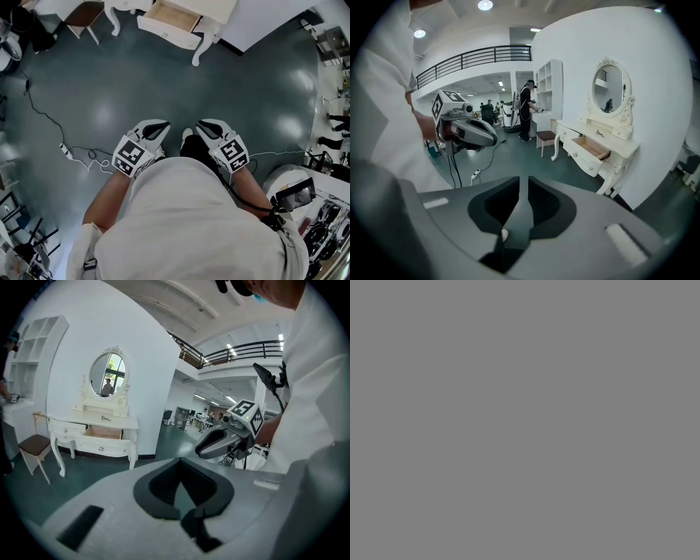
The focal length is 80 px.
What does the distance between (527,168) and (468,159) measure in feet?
4.667

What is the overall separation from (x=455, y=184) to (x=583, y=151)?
6.063 ft

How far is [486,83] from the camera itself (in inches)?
154.65

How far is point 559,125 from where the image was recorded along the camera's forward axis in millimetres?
1170

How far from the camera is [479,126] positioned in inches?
7.23

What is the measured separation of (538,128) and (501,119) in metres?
2.302

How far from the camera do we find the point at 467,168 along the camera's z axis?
1451mm

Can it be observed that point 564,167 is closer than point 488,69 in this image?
Yes

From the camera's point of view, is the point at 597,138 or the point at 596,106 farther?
the point at 596,106

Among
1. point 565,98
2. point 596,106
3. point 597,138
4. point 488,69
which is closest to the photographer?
point 597,138

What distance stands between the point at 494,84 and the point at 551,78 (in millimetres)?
3788

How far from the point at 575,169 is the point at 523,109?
1.752 m

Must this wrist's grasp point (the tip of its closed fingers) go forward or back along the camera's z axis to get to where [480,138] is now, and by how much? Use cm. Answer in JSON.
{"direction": "forward", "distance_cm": 4.7}

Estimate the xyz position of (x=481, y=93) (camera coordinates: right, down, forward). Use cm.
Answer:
(-250.8, -253.0, 412.2)

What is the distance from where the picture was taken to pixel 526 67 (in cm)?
311.8

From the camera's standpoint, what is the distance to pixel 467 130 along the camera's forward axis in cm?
14.6

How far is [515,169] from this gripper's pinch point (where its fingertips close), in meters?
1.456

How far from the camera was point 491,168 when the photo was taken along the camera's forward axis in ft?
4.880

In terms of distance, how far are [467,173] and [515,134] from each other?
195.7cm

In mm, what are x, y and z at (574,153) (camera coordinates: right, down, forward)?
(414, 129, 612)

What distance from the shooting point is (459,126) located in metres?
0.144

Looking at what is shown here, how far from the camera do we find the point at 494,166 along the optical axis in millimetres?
1546

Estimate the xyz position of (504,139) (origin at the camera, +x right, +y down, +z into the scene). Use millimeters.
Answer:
(-647, 66, 2620)

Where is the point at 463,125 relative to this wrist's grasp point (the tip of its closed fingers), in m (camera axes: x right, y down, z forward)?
(-0.119, -0.079, 0.041)

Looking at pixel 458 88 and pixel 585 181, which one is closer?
pixel 585 181

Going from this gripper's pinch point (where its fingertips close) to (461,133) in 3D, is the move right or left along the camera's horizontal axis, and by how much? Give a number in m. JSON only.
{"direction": "left", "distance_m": 0.122}

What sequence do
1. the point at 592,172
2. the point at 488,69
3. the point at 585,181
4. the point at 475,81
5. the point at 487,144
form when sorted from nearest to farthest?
the point at 487,144 → the point at 592,172 → the point at 585,181 → the point at 488,69 → the point at 475,81
